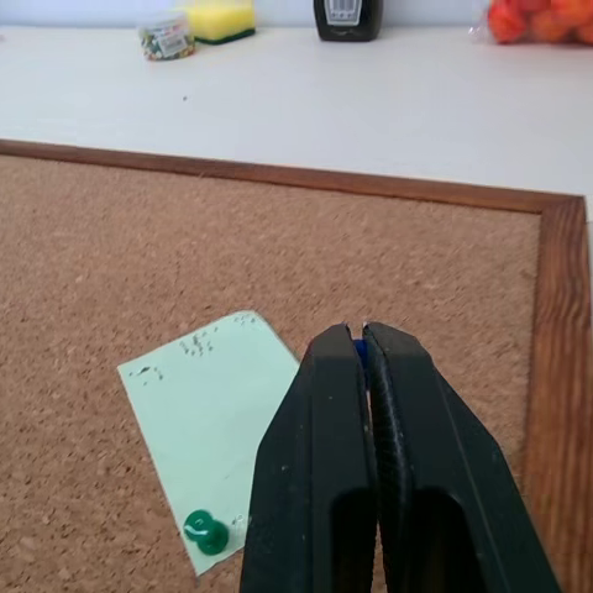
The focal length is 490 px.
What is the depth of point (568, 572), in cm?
10.0
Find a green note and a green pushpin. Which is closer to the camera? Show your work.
Green note: at (216, 414), depth ≈ 14.3 cm
Green pushpin: at (209, 533), depth ≈ 11.0 cm
Depths: 11.0 < 14.3
Answer: green pushpin
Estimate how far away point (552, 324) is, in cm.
15.7
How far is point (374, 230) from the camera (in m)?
0.211
